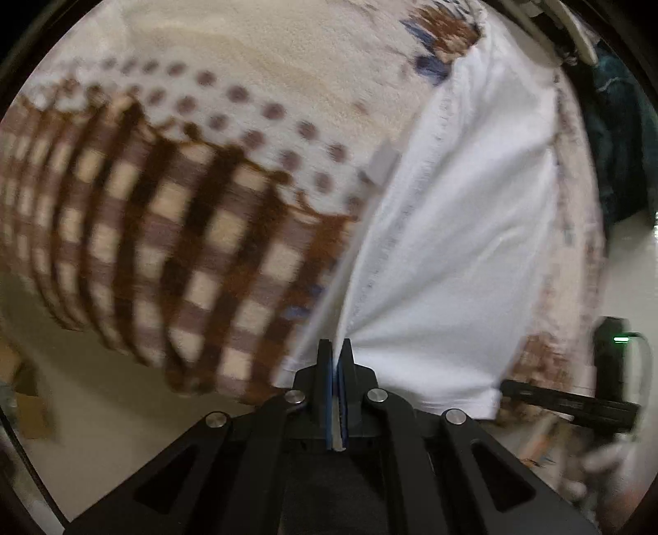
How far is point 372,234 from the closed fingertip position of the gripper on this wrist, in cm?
6.2

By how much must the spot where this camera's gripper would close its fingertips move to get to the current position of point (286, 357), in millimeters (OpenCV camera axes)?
(-24, 10, 3)

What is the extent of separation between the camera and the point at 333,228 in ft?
0.419

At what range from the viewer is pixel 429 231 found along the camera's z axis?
138 millimetres

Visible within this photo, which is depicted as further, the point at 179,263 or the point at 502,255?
the point at 502,255

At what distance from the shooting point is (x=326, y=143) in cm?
11.7

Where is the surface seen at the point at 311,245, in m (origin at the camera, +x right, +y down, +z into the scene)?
(-0.009, -0.016, 0.126)

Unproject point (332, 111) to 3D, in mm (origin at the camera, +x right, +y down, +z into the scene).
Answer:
(1, -90, 114)

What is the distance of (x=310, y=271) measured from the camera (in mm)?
128

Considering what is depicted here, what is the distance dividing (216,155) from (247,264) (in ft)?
0.183

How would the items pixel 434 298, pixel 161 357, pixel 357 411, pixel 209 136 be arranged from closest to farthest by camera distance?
pixel 357 411
pixel 209 136
pixel 161 357
pixel 434 298

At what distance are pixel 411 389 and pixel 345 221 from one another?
0.372 ft

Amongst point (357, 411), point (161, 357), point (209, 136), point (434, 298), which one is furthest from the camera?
point (434, 298)

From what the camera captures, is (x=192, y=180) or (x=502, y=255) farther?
(x=502, y=255)

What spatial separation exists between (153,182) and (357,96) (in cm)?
11.9

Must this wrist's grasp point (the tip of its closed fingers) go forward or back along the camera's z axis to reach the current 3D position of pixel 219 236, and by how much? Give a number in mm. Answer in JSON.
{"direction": "back", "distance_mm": 22}

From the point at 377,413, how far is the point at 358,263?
0.260 feet

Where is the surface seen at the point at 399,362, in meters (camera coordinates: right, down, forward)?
(0.042, 0.051, 0.141)

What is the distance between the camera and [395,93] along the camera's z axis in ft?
0.410

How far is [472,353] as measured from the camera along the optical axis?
16.7 centimetres

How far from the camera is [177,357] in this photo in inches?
4.66

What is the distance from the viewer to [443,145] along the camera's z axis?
5.19 inches

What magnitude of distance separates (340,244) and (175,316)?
0.094 meters

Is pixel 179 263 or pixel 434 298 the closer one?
pixel 179 263

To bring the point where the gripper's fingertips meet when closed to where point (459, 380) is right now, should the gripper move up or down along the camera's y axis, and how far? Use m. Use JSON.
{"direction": "down", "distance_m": 0.044}

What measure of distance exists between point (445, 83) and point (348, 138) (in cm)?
10.1

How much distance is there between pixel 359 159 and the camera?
125 millimetres
